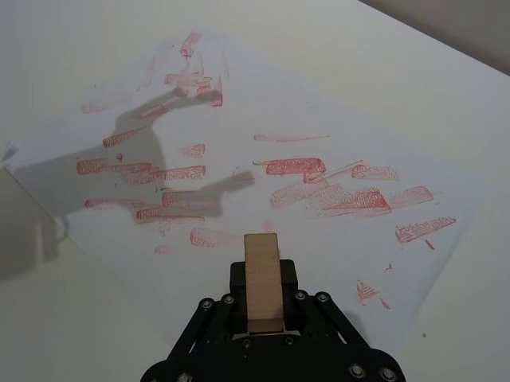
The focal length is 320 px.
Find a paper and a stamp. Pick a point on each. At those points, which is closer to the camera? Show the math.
Paper: pixel (204, 147), depth ≈ 23.8 cm
Stamp: pixel (409, 232), depth ≈ 19.2 cm
Compare the depths: 19.2 < 23.8
Answer: stamp
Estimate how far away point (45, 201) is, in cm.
23.7
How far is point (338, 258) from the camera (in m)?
0.190
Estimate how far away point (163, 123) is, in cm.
25.2
